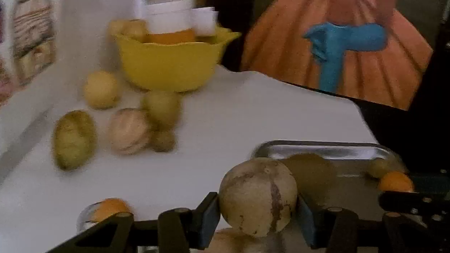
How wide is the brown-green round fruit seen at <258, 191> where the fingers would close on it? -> 4.1 cm
